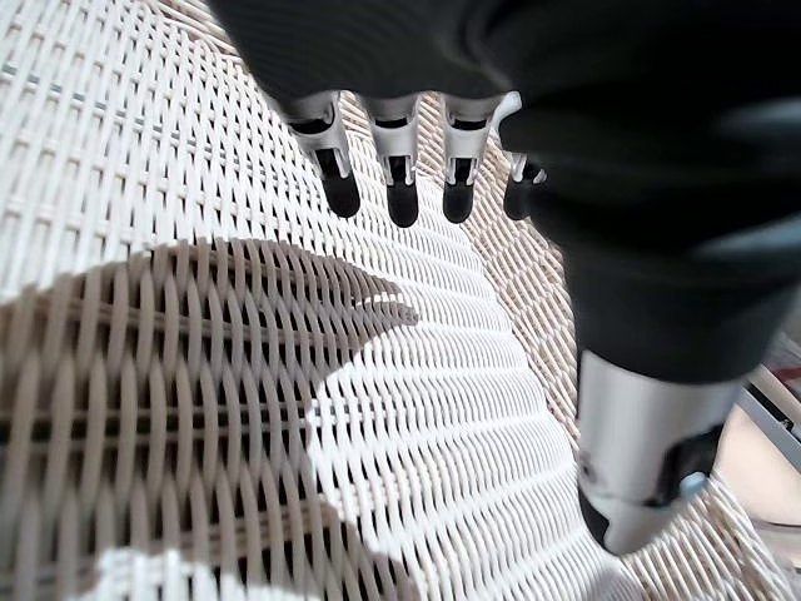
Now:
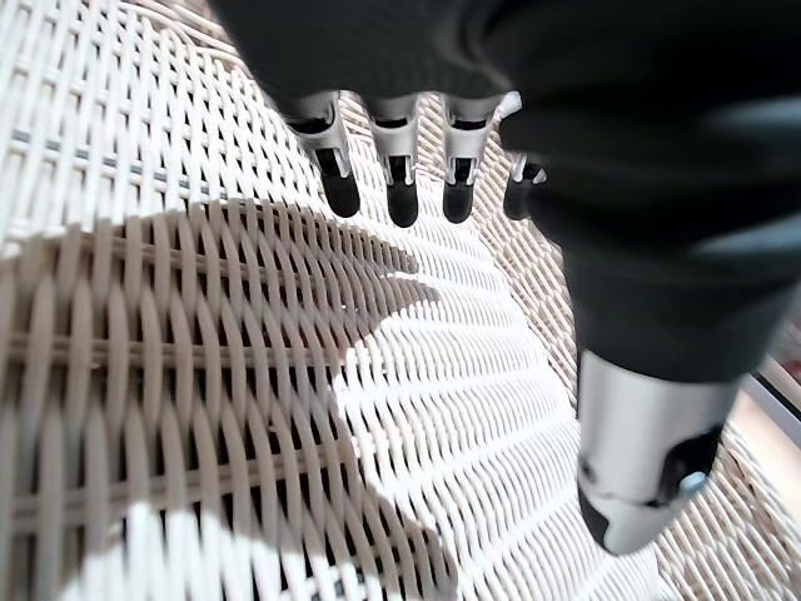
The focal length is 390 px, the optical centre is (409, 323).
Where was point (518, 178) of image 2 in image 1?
on the gripper
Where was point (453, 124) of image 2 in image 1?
on the gripper
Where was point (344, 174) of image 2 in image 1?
on the gripper
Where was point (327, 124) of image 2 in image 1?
on the gripper
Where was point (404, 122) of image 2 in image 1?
on the gripper
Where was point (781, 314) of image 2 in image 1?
on the gripper
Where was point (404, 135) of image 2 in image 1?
on the gripper
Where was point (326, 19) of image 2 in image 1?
on the gripper
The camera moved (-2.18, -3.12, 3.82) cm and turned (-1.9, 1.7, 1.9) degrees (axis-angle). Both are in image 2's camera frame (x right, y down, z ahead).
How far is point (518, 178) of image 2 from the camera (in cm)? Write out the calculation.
In image 1: it moves with the camera, so can't triangulate
Depth ~ 14.3 cm
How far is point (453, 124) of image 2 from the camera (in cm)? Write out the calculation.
In image 1: it moves with the camera, so can't triangulate
Depth ~ 12.0 cm
